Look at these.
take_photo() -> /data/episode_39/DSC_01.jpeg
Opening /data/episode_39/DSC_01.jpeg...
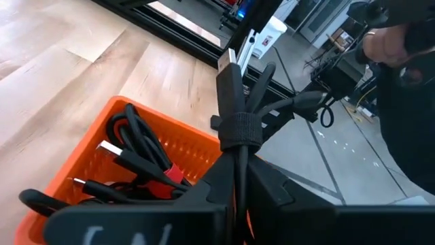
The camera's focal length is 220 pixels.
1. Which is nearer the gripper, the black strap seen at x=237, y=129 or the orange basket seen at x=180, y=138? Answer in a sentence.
The black strap sits closer.
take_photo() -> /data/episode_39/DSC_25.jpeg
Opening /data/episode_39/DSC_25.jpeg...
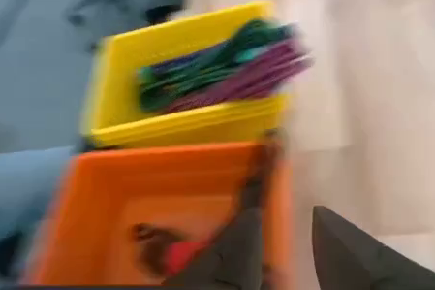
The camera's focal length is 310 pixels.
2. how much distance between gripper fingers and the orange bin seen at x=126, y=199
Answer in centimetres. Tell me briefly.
Estimated at 19.1 centimeters.
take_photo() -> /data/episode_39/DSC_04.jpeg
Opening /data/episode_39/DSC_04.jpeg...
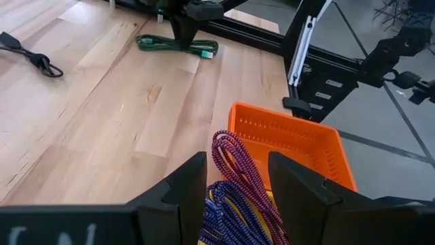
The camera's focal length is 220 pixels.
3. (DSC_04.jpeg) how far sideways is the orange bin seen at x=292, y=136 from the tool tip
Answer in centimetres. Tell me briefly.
Close to 9.5 centimeters right.
